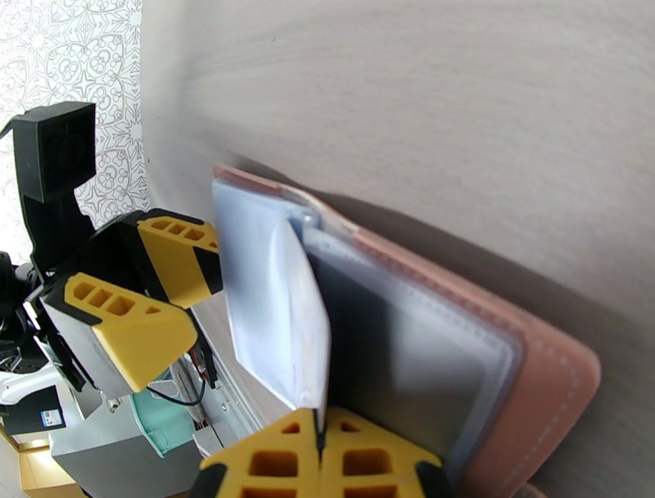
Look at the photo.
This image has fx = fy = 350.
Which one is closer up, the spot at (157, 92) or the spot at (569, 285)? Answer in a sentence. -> In the depth comparison of the spot at (157, 92) and the spot at (569, 285), the closer one is the spot at (569, 285).
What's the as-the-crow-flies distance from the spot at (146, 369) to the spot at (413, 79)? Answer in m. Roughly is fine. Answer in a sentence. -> From the spot at (146, 369) to the spot at (413, 79) it is 0.13 m.
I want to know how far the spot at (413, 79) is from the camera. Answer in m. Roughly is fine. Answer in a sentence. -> The estimated depth of the spot at (413, 79) from the camera is 0.06 m.
